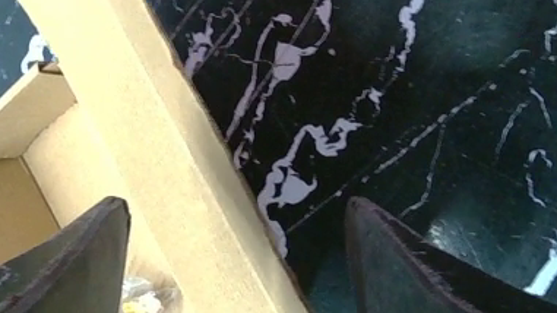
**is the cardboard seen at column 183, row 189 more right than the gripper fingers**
no

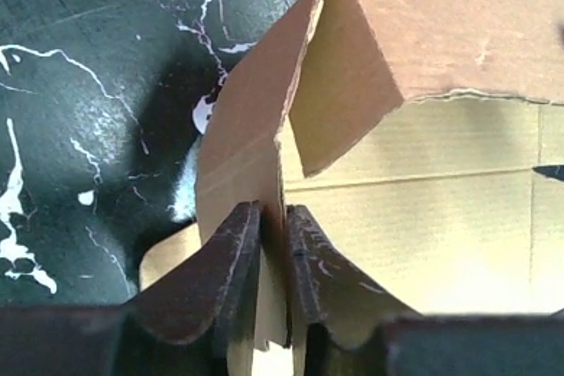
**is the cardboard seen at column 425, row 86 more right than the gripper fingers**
yes

